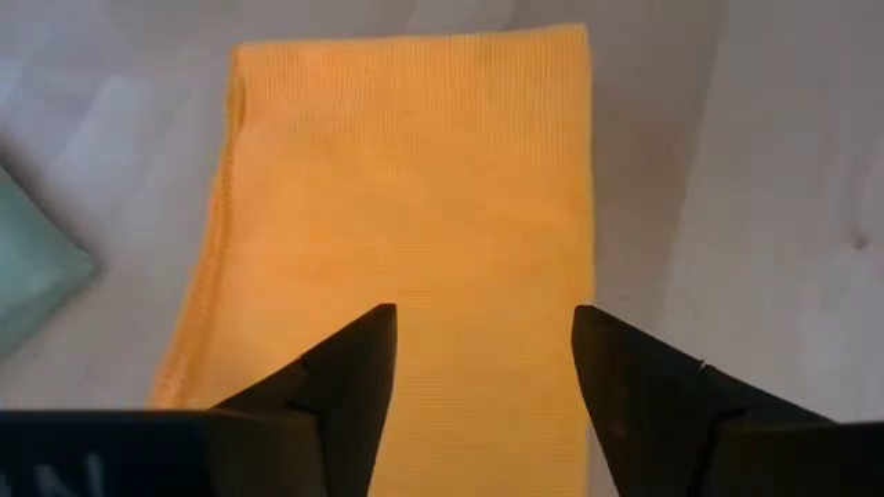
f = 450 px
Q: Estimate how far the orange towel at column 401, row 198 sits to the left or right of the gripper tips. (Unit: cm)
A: 2.8 cm left
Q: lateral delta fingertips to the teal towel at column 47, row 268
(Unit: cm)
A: 17.3 cm left
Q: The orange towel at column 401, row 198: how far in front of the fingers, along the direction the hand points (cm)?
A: approximately 7.9 cm
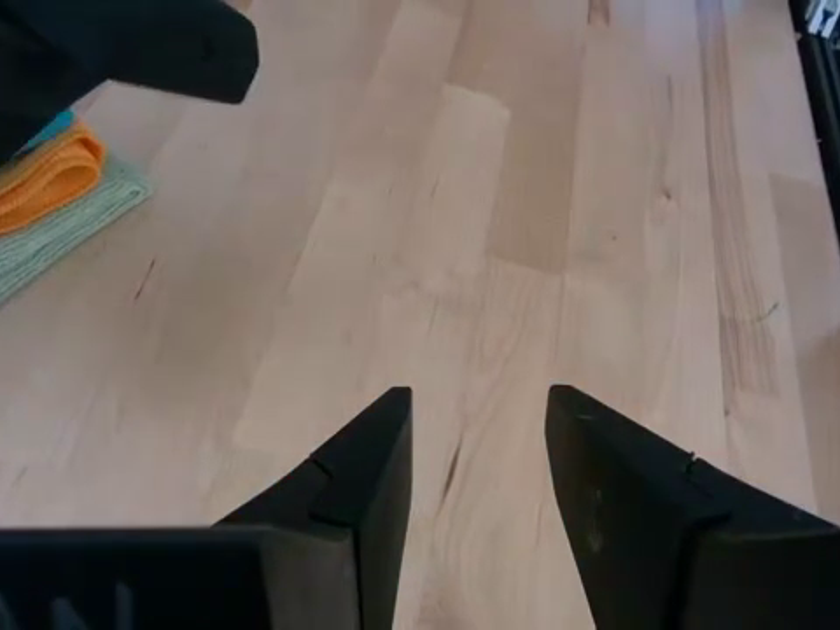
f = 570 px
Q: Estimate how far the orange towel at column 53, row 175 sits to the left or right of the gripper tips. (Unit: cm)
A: 17.6 cm left
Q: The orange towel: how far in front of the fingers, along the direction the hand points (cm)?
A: approximately 16.0 cm
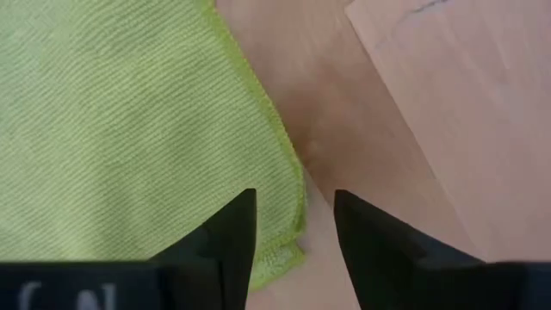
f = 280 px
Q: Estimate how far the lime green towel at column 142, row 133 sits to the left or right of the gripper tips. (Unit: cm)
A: 6.3 cm left
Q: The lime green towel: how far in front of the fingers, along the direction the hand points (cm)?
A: approximately 1.1 cm
